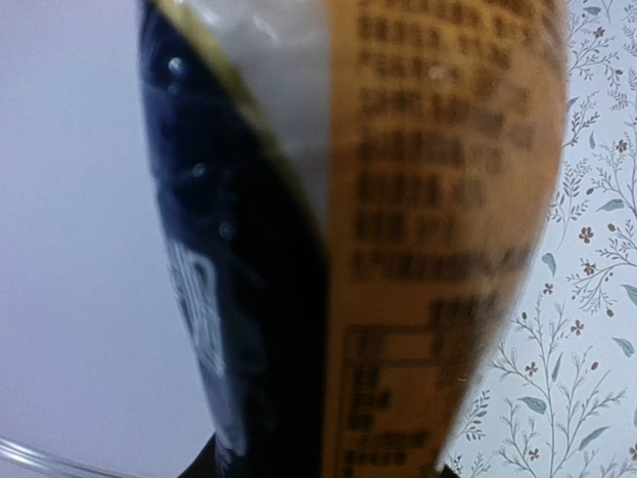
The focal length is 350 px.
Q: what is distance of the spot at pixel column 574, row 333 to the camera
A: Roughly 0.262 m.
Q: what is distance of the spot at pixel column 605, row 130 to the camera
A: Roughly 0.278 m.
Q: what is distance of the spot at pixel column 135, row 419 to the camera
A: Roughly 0.505 m.
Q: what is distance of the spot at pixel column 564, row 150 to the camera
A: Roughly 0.324 m.
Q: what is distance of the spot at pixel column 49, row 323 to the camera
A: Roughly 0.446 m.
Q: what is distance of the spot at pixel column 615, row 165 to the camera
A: Roughly 0.263 m.
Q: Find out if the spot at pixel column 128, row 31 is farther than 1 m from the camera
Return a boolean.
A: False
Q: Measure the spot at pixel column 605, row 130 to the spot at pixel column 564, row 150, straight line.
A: Estimated: 0.057 m.
